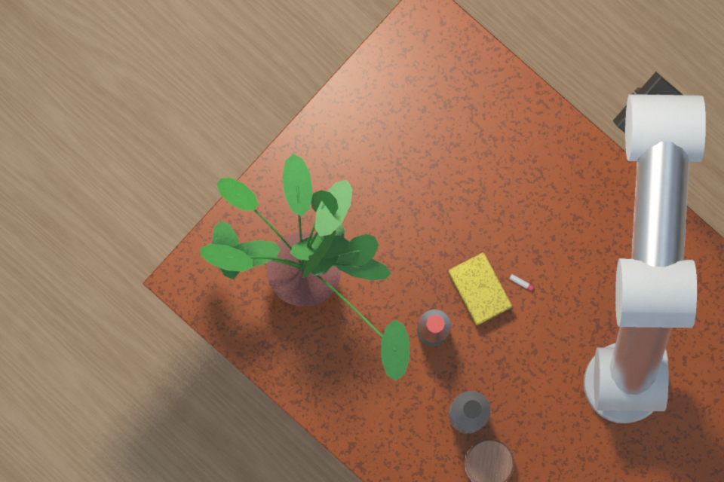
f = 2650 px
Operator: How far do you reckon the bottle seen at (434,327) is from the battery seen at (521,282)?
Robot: Approximately 0.22 m
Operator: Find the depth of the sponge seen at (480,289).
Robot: Approximately 4.56 m
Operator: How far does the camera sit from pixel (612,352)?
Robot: Approximately 4.44 m
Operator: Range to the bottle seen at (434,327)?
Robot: Approximately 4.45 m
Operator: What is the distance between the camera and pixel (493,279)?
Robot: Approximately 4.56 m
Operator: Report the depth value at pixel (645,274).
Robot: Approximately 4.08 m
